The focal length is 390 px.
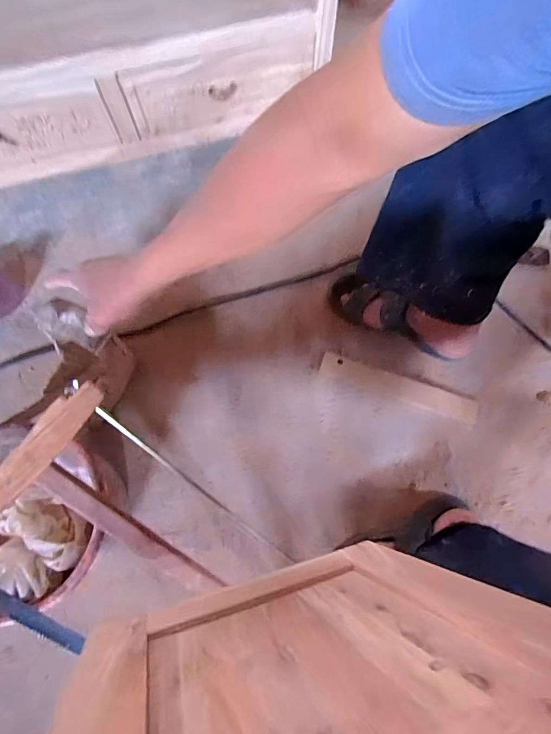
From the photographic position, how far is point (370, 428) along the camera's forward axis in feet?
2.25

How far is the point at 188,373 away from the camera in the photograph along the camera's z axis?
2.327 ft

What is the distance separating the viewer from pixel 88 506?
0.45 metres

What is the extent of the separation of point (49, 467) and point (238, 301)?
45.0 centimetres

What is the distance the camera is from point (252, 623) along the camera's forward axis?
1.184ft

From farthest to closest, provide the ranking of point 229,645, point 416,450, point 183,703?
point 416,450 > point 229,645 > point 183,703

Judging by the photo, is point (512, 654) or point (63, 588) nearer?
point (512, 654)

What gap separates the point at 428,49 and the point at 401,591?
15.72 inches

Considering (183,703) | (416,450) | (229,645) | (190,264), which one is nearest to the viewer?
(183,703)

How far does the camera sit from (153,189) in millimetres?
867

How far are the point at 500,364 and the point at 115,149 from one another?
85.8 centimetres

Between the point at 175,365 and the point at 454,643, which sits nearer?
the point at 454,643

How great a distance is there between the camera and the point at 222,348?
0.73 m

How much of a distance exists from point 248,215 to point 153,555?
0.42 metres

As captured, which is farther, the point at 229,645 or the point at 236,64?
the point at 236,64

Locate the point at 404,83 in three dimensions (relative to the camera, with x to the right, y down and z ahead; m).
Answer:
(0.073, -0.160, 0.219)

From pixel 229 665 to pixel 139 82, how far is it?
2.762 ft

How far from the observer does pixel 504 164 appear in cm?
33.6

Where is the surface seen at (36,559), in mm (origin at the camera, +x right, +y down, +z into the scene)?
(-290, 234, 473)

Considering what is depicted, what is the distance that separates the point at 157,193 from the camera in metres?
0.87

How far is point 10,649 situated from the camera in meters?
0.59

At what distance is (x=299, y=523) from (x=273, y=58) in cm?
82.2

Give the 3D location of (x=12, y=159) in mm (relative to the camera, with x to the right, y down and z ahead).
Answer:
(-509, -402, 752)
